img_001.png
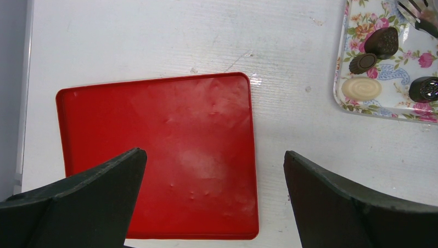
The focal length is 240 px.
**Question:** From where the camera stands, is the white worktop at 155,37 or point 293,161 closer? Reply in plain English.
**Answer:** Should be point 293,161.

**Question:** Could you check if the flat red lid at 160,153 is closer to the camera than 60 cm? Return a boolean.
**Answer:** true

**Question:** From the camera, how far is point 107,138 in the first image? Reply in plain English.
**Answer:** Maybe 31.2 cm.

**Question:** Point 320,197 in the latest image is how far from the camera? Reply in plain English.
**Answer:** 9.3 cm from the camera.

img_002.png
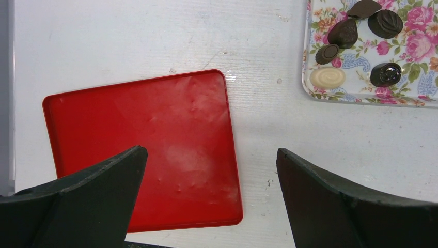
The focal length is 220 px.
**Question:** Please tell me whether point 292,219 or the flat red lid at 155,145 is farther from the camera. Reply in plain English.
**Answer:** The flat red lid at 155,145 is further away.

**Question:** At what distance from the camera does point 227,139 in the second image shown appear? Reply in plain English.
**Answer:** Maybe 29.1 cm.

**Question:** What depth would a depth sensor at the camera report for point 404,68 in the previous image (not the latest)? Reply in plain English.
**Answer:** About 25.5 cm.

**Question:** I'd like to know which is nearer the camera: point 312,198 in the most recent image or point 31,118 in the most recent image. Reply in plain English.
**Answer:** The nearer one is point 312,198 in the most recent image.

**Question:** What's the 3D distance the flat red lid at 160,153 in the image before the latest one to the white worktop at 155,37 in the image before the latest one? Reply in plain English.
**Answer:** Close to 14.5 cm.

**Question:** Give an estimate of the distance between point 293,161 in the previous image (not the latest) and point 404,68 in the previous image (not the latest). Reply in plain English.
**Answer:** Roughly 22.1 cm in a straight line.

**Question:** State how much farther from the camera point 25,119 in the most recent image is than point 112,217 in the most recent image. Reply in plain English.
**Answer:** Roughly 21.2 cm farther from the camera.

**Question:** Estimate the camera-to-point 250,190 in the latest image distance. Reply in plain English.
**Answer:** Maybe 29.4 cm.

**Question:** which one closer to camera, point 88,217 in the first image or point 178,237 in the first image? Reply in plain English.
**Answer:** Should be point 88,217 in the first image.

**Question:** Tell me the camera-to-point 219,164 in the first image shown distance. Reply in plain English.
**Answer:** Approximately 29.3 cm.

